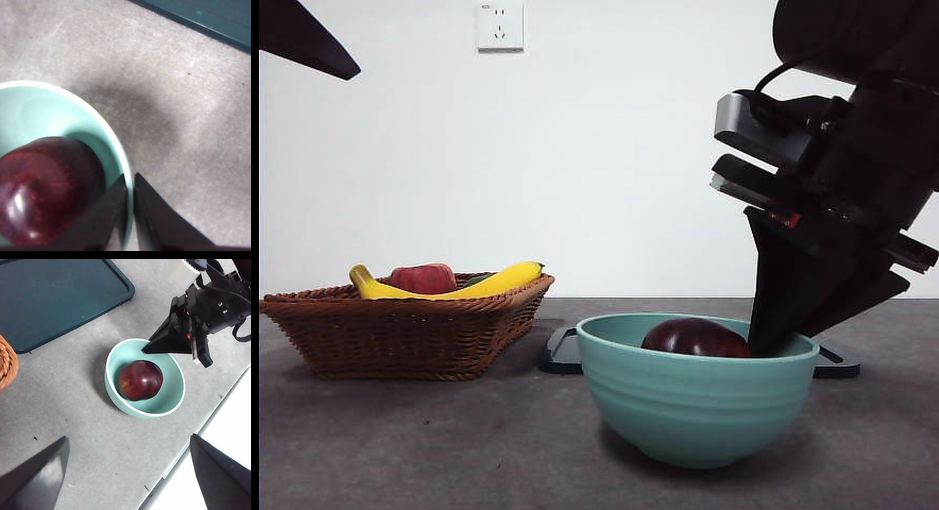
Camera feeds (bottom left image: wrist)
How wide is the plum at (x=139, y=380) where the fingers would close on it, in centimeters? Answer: 6.4
